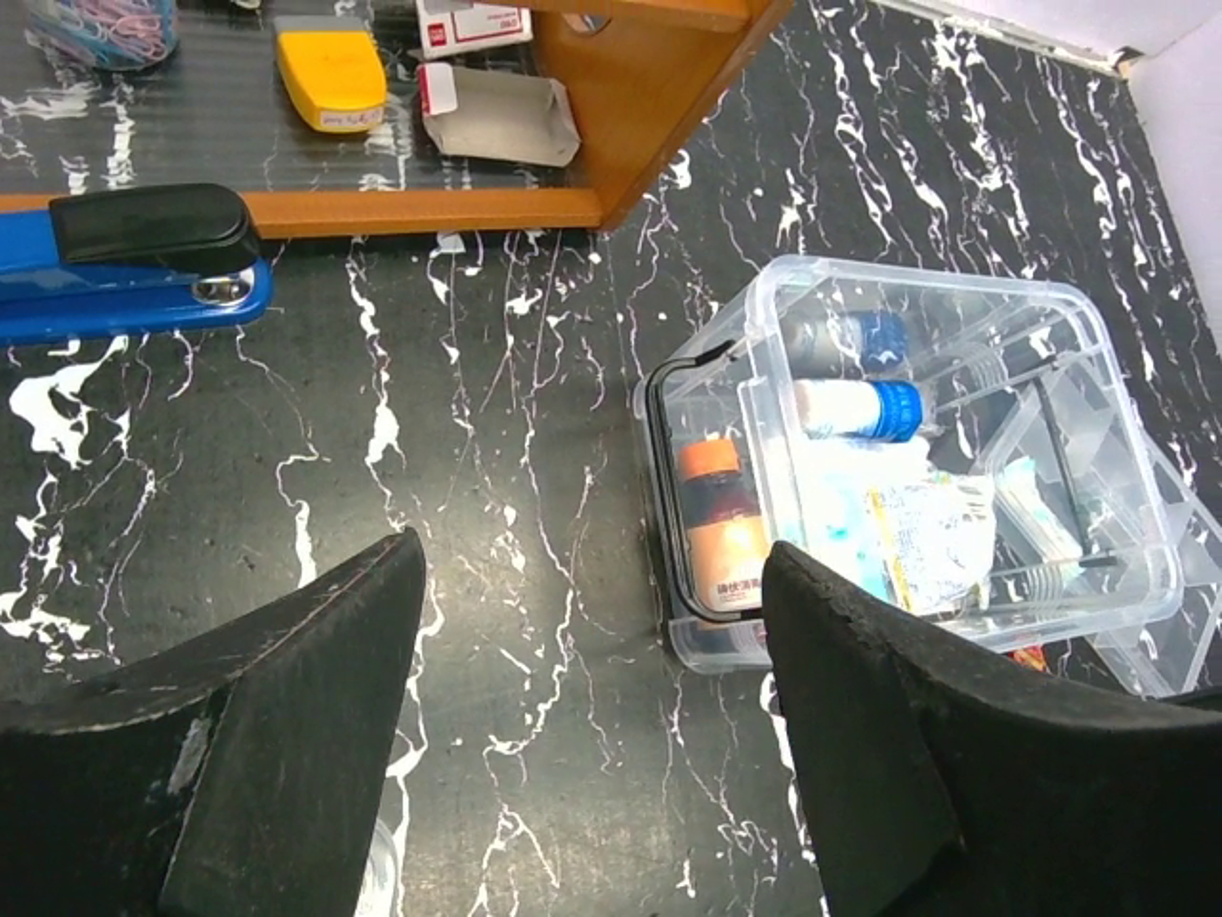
left or right: which way should the blue stapler at (142, 258) move to be centred horizontally in the shot?
A) left
B) right
B)
Which is it in the photo: is the medicine kit at (930, 428) up or down from the small carton at (482, 113)?
A) down
B) up
A)
Does sliding the medicine kit at (930, 428) across to the blue stapler at (142, 258) bring it closer to the camera or take it farther from the camera?
A) closer
B) farther
A)
